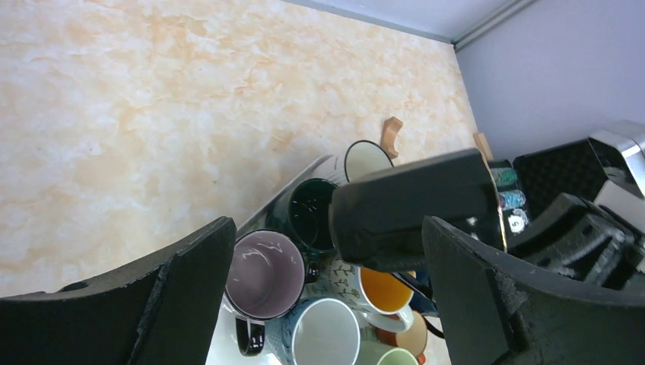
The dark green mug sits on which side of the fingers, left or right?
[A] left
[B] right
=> A
